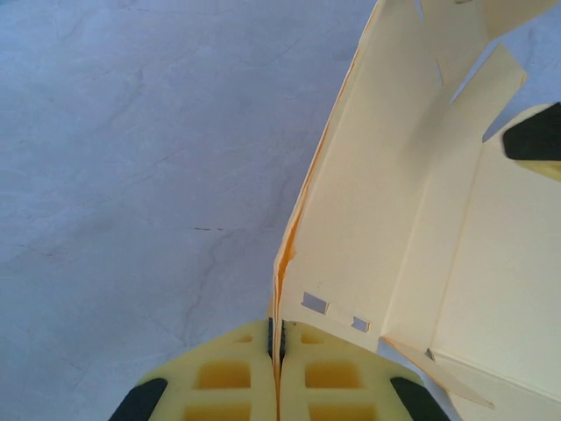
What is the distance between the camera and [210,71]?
0.268 metres

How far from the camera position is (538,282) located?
218mm

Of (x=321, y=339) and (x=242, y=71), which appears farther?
(x=242, y=71)

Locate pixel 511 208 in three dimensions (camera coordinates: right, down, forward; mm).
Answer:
(162, -2, 234)

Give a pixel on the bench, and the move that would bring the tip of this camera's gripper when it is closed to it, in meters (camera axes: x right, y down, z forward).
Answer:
(131, 175), offset (-0.096, -0.059, 0.136)

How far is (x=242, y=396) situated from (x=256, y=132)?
211 millimetres

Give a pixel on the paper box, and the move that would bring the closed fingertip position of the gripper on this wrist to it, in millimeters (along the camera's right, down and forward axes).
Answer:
[412,228], offset (79, -25, 106)

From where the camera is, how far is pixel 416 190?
0.201 m

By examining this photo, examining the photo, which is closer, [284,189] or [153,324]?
[153,324]

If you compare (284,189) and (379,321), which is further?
(284,189)

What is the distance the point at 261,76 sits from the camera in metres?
0.270

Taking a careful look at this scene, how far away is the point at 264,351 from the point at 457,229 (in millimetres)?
200

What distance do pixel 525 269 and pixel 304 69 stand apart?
0.213 metres

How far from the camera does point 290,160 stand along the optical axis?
0.242 meters

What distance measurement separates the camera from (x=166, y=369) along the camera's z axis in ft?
0.215

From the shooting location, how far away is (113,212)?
0.713 ft

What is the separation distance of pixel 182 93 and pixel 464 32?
0.627 feet

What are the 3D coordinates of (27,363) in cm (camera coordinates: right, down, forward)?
(-13.2, 8.1, 18.2)

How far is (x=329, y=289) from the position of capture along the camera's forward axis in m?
0.142
